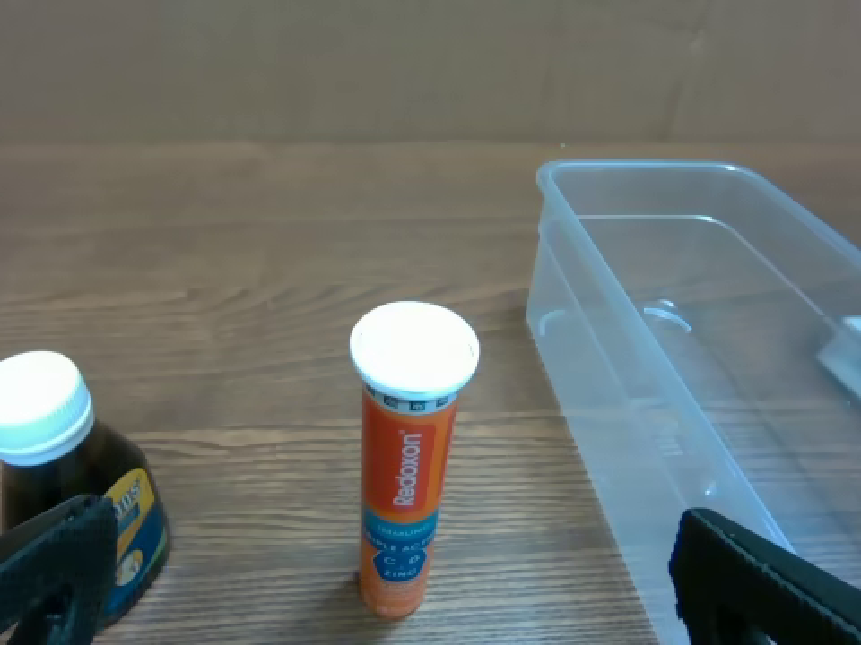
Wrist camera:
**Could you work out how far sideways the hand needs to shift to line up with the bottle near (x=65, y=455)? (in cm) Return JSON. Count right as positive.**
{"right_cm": -9.9}

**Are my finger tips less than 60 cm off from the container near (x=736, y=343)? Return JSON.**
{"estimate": true}

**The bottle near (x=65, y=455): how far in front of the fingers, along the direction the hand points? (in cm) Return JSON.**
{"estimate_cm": 6.9}

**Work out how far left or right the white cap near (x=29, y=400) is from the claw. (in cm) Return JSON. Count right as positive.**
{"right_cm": -10.3}

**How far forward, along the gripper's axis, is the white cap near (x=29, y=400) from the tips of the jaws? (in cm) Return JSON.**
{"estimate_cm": 6.7}

